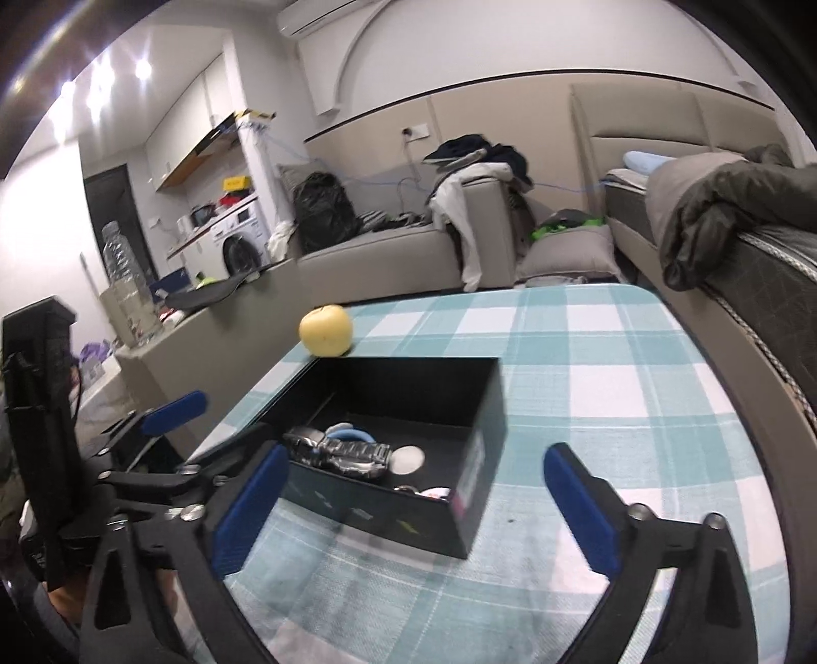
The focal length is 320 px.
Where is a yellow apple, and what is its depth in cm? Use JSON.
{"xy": [325, 330], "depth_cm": 40.0}
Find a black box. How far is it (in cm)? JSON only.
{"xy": [443, 406], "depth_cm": 25.5}
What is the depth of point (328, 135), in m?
1.81
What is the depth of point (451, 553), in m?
0.16
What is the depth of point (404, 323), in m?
0.48
